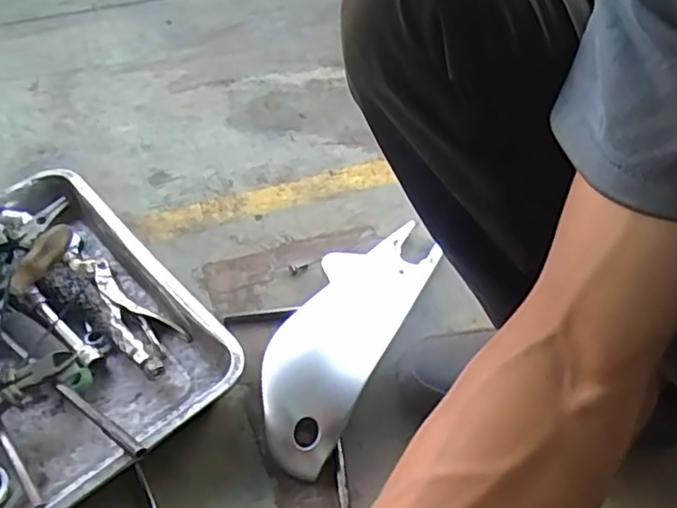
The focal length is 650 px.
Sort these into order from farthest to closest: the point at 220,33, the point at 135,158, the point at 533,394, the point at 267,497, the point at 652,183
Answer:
the point at 220,33, the point at 135,158, the point at 267,497, the point at 533,394, the point at 652,183

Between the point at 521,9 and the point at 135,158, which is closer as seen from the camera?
the point at 521,9

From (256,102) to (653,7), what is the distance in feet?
2.51

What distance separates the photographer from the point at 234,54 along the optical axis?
1030 mm

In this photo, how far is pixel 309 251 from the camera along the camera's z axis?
75.3 cm

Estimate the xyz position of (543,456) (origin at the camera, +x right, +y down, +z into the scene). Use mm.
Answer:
(93, 91, 294)

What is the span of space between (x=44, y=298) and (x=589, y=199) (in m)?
0.58

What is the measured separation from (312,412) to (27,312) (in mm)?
323

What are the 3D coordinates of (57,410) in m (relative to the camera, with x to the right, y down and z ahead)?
(-0.266, 0.148, 0.619)

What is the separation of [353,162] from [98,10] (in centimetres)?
62.6

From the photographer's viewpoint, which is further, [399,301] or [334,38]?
[334,38]

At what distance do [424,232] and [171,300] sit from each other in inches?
11.54

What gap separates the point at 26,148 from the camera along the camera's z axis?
895mm

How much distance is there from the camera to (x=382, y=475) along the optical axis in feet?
1.84

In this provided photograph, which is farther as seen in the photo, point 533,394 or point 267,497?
point 267,497

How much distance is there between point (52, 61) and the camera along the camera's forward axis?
41.60 inches

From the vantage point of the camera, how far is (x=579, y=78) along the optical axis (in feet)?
1.02

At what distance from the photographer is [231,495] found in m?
0.57

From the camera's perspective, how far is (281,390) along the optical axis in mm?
594

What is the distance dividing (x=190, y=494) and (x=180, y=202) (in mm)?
374

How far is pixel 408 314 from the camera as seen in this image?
2.190 feet

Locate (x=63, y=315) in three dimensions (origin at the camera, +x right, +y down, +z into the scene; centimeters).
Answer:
(-28.1, 6.2, 66.6)

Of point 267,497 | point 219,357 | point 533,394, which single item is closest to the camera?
point 533,394
